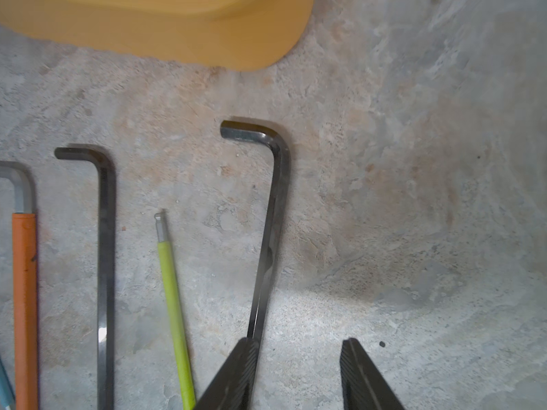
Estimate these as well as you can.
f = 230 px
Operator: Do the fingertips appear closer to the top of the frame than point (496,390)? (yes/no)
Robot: yes
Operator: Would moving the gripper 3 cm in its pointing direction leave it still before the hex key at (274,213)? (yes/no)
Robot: yes
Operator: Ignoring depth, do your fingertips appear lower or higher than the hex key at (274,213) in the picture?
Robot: lower
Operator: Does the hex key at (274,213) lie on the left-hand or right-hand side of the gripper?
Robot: left
